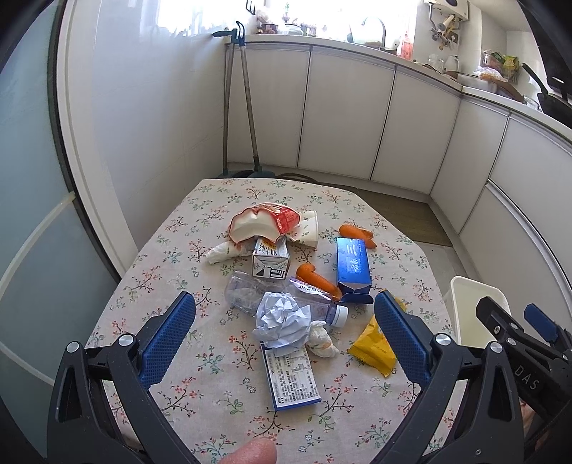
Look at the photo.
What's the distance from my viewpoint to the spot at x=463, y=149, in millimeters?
~762 millimeters.
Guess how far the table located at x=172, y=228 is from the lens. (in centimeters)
~43.9 centimeters.
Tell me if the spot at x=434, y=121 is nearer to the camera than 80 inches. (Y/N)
Y.
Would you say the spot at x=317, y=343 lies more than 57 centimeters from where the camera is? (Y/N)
N.
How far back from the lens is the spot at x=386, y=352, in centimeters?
~25.8 centimeters.
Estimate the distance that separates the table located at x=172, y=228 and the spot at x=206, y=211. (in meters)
~0.092 meters.
